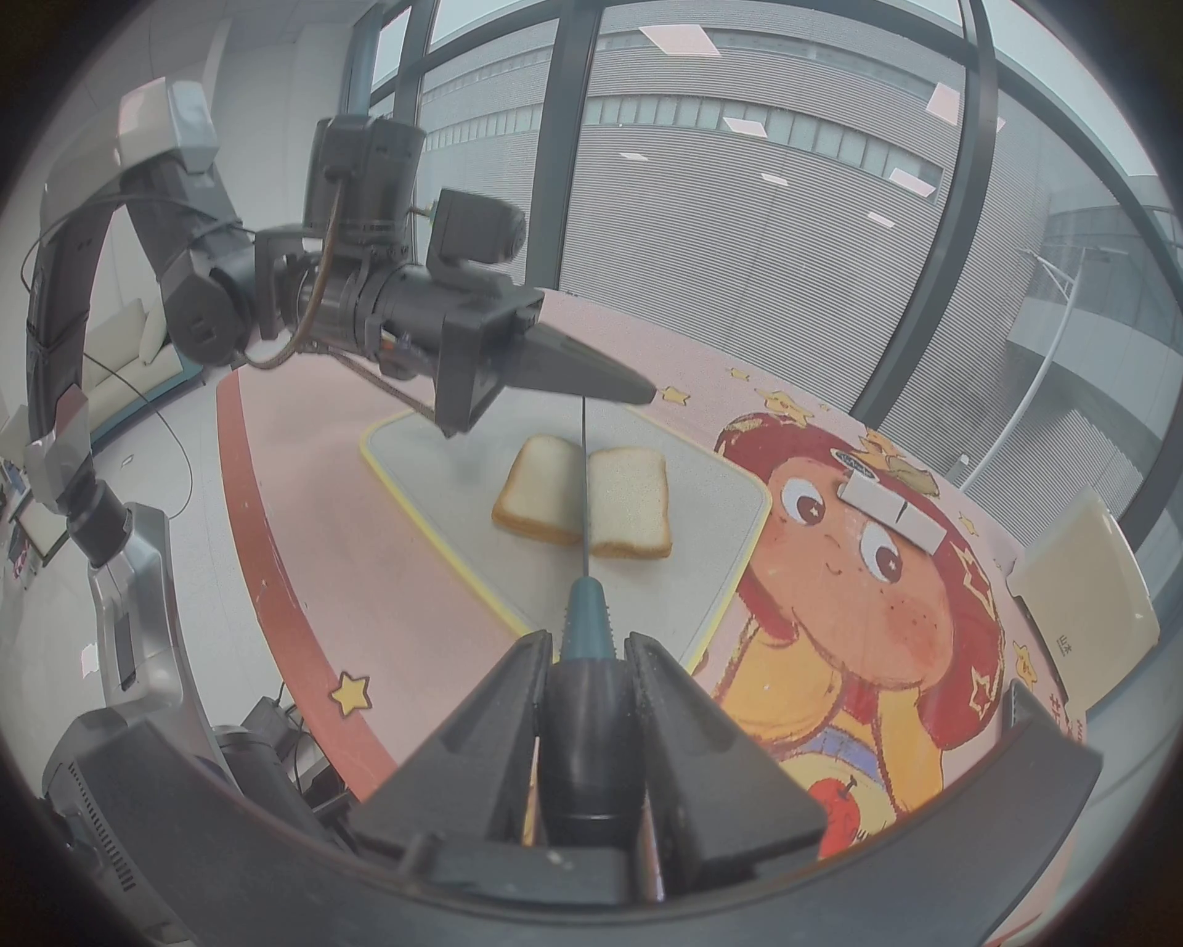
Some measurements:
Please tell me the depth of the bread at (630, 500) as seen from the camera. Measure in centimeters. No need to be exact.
18 cm
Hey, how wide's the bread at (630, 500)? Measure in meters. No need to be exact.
0.05 m
